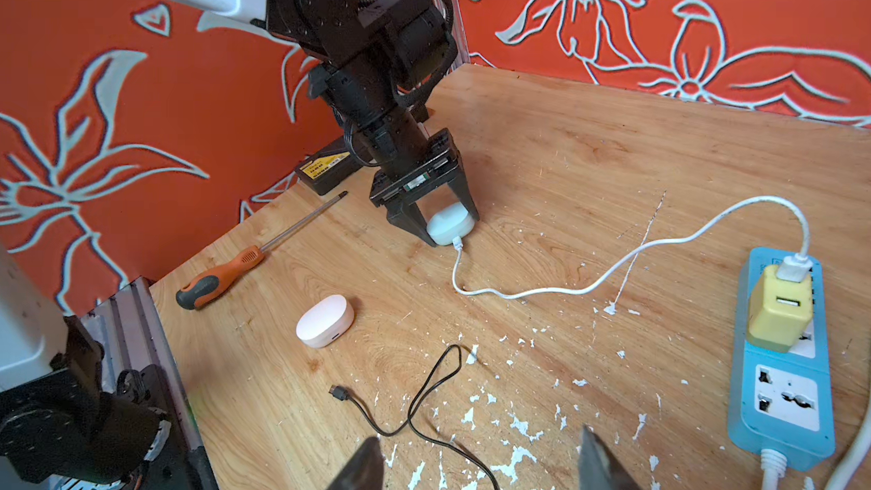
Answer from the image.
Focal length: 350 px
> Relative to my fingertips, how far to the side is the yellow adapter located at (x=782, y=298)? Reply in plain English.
To be in line with the yellow adapter located at (x=782, y=298), the fingertips should slide 0.201 m to the right.
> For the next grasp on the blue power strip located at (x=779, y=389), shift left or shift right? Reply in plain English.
The lateral correction needed for the blue power strip located at (x=779, y=389) is to the right.
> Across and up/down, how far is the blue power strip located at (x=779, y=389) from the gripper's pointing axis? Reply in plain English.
To line the gripper up with the blue power strip located at (x=779, y=389) in its own frame, it should move 0.205 m to the right and 0.099 m down.
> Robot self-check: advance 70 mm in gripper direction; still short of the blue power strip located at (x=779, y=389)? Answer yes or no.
Yes
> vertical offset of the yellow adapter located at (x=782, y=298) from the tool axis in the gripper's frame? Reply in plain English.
In the end effector's frame, the vertical correction needed to align with the yellow adapter located at (x=782, y=298) is 0.042 m down.
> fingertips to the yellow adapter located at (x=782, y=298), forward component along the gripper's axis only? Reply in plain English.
The forward offset of the yellow adapter located at (x=782, y=298) from the gripper's fingertips along the approach axis is 0.138 m.
